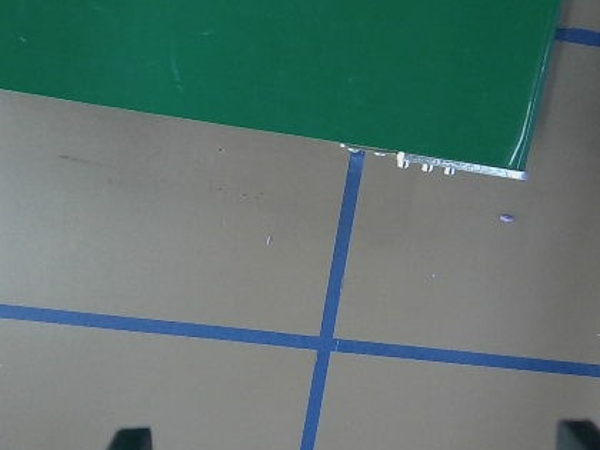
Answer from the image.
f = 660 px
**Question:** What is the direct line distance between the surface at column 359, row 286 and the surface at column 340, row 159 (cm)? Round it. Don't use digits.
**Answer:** Nine centimetres.

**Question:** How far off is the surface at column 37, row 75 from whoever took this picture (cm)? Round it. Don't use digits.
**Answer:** Thirty-five centimetres.

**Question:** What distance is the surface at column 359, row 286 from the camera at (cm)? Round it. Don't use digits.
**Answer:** Forty-seven centimetres.

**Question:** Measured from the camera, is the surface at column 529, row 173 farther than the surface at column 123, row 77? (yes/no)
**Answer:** Yes.

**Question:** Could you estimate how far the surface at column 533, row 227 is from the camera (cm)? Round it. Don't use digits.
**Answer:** Forty-seven centimetres.

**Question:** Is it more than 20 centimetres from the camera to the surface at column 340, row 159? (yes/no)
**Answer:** Yes.

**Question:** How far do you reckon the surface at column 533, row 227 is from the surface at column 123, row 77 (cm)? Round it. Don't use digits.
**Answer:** Thirty centimetres.

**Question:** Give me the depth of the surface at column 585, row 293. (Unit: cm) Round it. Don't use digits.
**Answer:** Forty-nine centimetres.

